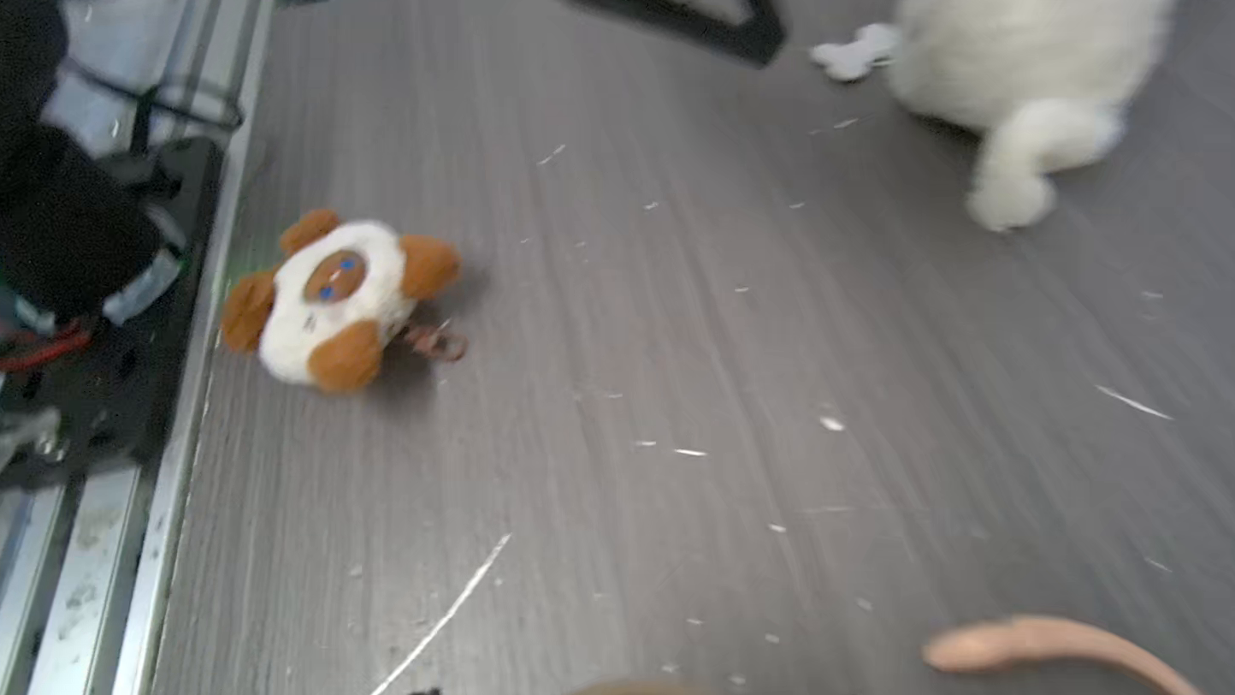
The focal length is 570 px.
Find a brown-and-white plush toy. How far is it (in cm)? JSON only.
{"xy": [316, 315], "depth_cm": 22.1}
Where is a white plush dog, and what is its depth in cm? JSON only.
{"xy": [1028, 51], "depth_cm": 23.3}
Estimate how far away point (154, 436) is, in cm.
23.6
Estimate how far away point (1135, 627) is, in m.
0.184
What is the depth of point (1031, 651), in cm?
17.0
